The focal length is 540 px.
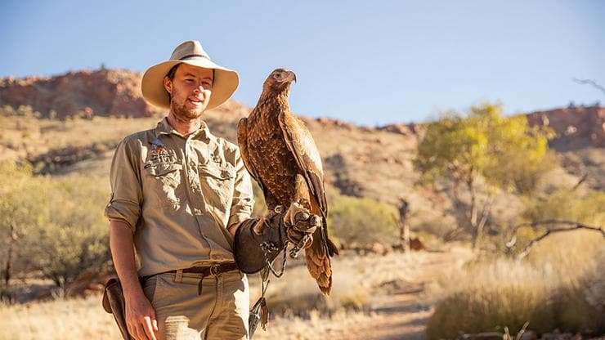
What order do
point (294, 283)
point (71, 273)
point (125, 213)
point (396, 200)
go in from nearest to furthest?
point (125, 213) → point (294, 283) → point (71, 273) → point (396, 200)

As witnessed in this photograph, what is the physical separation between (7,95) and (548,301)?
71.1 meters

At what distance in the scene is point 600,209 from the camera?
17.0 metres

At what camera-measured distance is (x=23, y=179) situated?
18031 millimetres

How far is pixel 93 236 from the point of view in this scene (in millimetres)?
18266

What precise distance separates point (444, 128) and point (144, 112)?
49987mm

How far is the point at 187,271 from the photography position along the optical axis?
2764mm

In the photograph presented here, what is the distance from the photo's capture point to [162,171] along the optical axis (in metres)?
2.82

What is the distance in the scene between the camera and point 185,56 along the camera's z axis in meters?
2.96

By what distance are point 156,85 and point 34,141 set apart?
52.7m

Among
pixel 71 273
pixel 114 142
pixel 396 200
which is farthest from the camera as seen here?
pixel 114 142

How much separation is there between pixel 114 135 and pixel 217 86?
53.5 meters

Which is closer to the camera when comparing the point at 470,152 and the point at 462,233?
the point at 470,152

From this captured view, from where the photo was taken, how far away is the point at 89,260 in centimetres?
1756

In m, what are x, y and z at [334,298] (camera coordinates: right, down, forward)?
(0.70, 2.78, 11.74)

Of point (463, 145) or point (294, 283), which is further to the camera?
point (463, 145)

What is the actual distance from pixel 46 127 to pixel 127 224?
2325 inches

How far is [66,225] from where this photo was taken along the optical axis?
18531mm

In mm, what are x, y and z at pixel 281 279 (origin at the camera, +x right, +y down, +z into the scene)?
(-600, 3164, 15641)

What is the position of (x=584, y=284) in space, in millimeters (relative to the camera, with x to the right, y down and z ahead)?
(3898, 1590, 7523)

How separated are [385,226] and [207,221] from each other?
2431cm

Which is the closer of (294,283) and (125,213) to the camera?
(125,213)

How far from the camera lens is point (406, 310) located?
11391 mm
